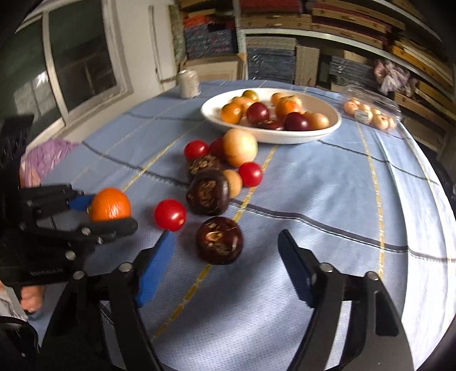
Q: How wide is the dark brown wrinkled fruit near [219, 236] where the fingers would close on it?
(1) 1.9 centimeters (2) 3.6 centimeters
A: 2
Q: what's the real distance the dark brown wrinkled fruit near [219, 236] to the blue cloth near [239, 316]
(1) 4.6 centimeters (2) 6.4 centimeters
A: 2
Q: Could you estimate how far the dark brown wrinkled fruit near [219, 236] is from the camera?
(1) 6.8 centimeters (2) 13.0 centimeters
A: 2
